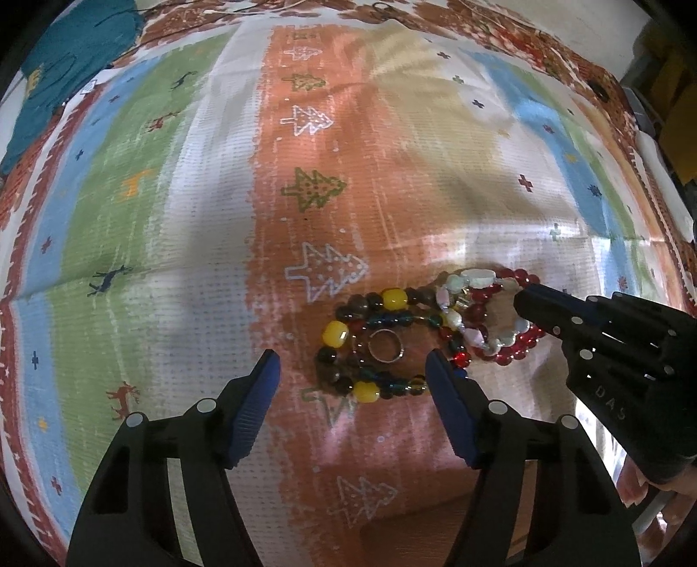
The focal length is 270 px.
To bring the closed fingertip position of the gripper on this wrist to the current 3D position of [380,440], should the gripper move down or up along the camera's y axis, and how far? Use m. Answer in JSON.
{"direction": "down", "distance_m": 0.048}

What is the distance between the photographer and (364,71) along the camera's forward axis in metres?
0.22

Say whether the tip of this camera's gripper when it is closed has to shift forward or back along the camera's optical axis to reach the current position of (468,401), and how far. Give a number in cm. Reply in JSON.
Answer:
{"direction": "back", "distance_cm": 5.4}

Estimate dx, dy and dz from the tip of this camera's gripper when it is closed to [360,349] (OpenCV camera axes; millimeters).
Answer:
(4, -2, 10)

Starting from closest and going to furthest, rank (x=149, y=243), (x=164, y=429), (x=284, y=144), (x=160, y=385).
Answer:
(x=164, y=429), (x=160, y=385), (x=149, y=243), (x=284, y=144)

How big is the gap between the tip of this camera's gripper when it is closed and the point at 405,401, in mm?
41

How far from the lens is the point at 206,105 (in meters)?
0.17

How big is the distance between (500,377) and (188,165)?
0.26 meters

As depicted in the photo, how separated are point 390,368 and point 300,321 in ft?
0.18

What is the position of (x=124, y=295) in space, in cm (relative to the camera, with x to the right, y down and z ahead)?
(-13.6, 0.4, 11.6)

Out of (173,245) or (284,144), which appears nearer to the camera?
(173,245)

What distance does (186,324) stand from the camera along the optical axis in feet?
0.41

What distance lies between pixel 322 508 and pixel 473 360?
12.4 cm

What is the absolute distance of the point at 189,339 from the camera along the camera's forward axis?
123mm

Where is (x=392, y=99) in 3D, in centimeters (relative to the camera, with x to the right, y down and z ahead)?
(3.7, -17.7, 20.5)

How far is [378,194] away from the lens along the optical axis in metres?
0.17

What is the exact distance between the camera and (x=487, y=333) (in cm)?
15.2

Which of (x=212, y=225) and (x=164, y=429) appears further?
(x=212, y=225)

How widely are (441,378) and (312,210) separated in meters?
0.12

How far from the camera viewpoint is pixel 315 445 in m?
0.12

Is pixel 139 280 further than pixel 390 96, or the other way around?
pixel 390 96

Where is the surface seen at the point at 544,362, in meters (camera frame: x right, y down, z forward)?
(0.139, 0.054, 0.153)

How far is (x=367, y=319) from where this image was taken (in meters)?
0.14

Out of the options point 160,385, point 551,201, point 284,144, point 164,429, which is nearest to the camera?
point 164,429

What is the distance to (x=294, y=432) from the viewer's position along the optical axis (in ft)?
0.40

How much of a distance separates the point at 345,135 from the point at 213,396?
19.6cm

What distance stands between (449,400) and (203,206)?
173 millimetres
